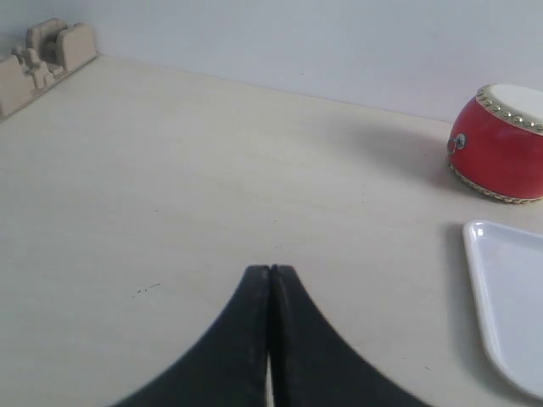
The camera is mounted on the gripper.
[request] Does the spot at pixel (439, 30) appear closer to the camera than the spot at pixel (409, 175) in this picture?
[reply] No.
[request] Does the spot at pixel (261, 324) appear closer to the camera than the spot at pixel (250, 33) in this picture?
[reply] Yes.
[request] Does the spot at pixel (60, 203) appear closer to the camera than the spot at pixel (103, 334) in this picture?
[reply] No.
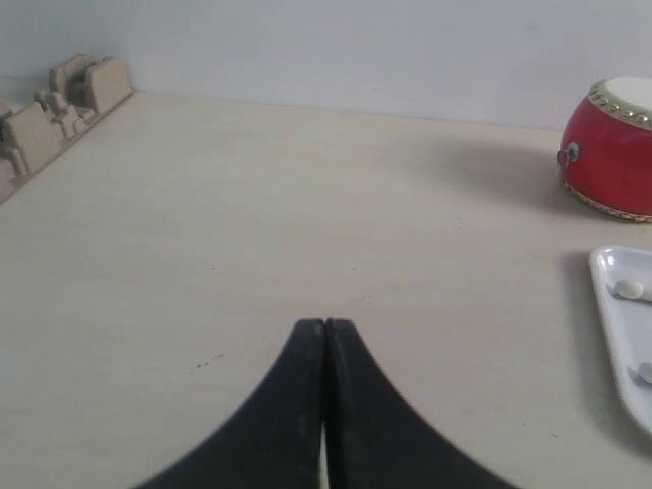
[request] Does the spot at pixel (304, 403) appear closer to the camera than the spot at pixel (404, 323) in this picture?
[reply] Yes.
[request] Does the spot at pixel (394, 78) appear closer to the camera than the spot at pixel (564, 278) in this picture?
[reply] No.
[request] Does the spot at pixel (168, 137) appear closer to the camera than the spot at pixel (176, 312) in this picture?
[reply] No.
